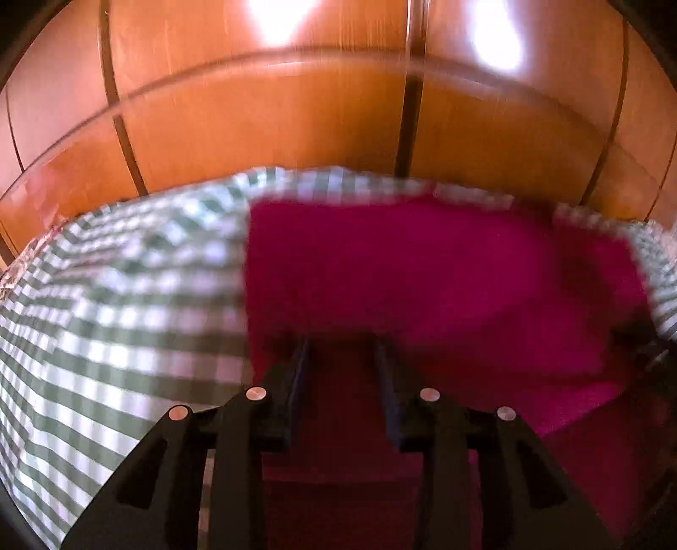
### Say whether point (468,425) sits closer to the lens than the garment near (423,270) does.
yes

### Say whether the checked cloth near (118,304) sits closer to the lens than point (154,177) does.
yes

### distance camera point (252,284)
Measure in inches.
6.2 in

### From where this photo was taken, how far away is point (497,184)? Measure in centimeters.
29.4 cm

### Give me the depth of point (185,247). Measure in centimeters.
19.6 cm

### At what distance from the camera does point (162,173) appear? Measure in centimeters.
29.5 cm

